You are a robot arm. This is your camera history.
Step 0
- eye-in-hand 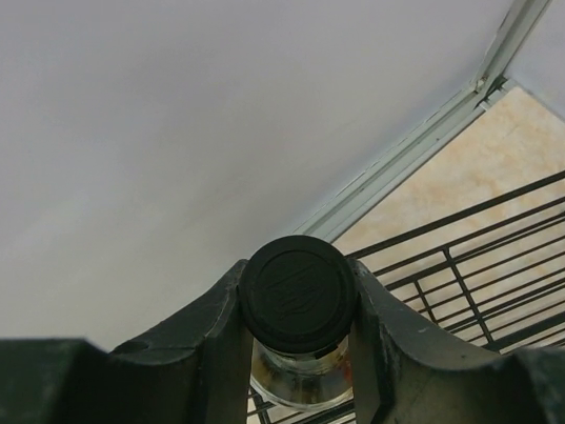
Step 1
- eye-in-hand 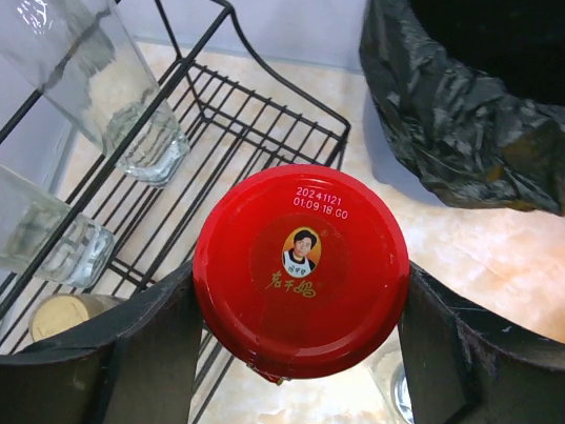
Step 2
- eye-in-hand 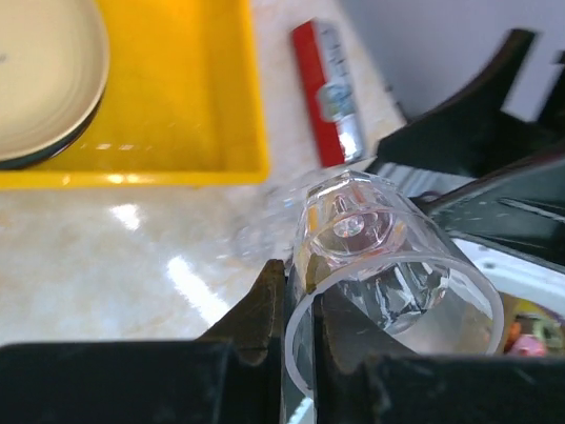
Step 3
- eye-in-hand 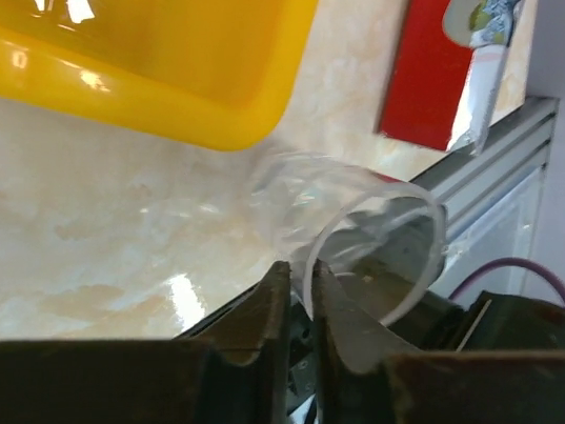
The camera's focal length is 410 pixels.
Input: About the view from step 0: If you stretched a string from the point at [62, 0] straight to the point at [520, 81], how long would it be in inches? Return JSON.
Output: {"result_in": 24.1}
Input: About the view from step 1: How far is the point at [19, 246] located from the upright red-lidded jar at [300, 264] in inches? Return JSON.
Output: {"result_in": 8.3}
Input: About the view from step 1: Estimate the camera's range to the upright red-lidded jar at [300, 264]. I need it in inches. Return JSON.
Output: {"result_in": 4.8}
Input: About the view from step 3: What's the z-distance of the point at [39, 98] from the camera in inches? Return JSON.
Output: {"result_in": 3.1}
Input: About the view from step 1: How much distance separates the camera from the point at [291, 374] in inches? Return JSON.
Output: {"result_in": 4.8}
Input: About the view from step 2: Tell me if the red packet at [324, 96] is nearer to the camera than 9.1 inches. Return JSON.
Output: {"result": false}
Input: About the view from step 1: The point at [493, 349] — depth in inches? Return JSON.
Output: {"result_in": 2.7}
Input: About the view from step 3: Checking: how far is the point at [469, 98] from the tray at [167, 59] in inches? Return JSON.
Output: {"result_in": 6.2}
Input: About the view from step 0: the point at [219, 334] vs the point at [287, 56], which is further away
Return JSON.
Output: {"result": "point at [287, 56]"}
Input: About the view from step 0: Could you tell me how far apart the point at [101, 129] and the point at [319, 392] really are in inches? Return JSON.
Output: {"result_in": 6.4}
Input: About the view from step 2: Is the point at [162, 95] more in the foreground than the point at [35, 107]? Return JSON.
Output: {"result": false}
